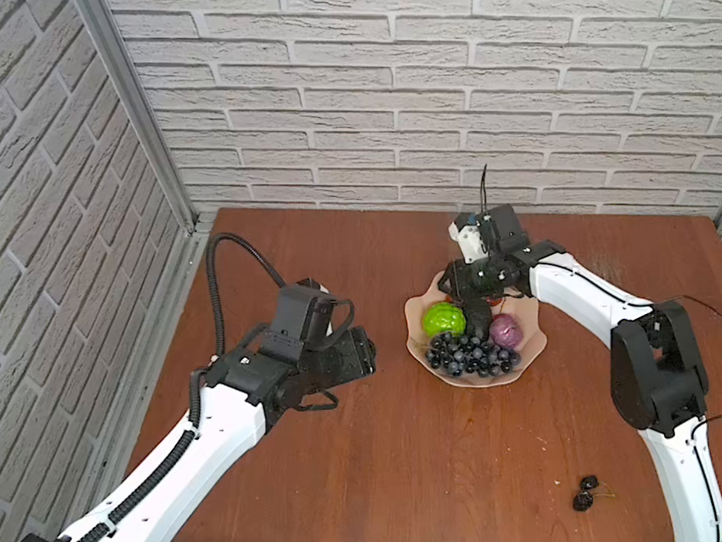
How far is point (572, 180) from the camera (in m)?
1.217
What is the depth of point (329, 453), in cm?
90.6
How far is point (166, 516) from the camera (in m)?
0.447
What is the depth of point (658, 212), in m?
1.278
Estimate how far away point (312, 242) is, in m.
1.206
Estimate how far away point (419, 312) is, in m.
1.025
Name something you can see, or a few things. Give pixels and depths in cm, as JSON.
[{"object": "dark grape bunch", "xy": [458, 355], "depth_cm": 91.7}, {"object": "dark cherry pair", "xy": [587, 484], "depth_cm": 85.7}]
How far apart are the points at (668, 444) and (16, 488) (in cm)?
83.8
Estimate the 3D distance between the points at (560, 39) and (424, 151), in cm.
33.4
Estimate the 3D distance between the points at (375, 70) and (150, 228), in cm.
54.7
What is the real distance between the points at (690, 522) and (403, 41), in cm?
84.0
